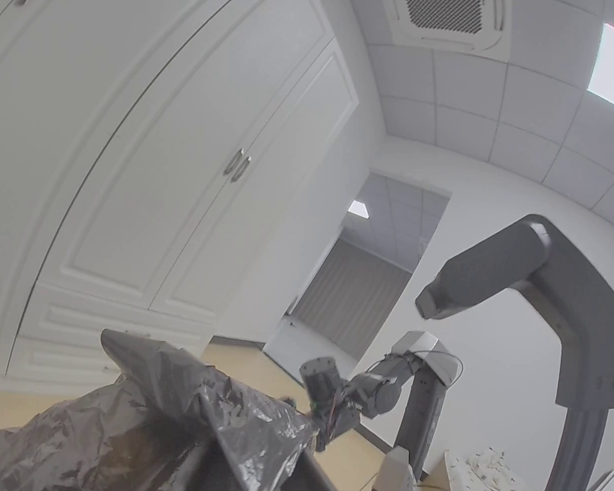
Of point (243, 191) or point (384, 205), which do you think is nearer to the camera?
point (243, 191)

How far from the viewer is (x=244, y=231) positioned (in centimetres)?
104.5

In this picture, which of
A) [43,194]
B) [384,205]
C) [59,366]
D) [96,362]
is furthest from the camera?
[384,205]

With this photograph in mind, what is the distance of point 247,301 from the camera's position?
2.20 metres

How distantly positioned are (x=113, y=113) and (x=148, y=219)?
0.32 metres

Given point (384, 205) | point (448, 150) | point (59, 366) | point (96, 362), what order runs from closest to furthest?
1. point (59, 366)
2. point (96, 362)
3. point (448, 150)
4. point (384, 205)

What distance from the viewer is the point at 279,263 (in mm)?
2378

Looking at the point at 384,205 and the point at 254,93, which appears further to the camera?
the point at 384,205

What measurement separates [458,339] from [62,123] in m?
2.70

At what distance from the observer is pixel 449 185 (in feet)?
8.42

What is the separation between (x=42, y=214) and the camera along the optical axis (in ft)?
1.39

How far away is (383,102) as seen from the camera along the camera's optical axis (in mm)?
2659

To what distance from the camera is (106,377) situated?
2.320 feet

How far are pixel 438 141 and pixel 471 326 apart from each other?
1912mm

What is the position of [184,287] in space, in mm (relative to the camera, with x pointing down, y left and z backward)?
(152, 456, -896)

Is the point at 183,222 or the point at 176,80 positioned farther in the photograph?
the point at 183,222

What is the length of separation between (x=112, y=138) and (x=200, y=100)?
0.28 meters

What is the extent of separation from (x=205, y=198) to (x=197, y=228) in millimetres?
108

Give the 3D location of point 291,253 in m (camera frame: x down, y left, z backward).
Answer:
(0.077, 0.143, -2.474)

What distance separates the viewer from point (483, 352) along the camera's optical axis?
193.3 centimetres

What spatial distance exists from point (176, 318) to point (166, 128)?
68.9cm

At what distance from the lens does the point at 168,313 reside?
2.864 feet

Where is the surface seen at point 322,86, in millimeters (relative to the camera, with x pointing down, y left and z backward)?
(-691, -91, -1065)
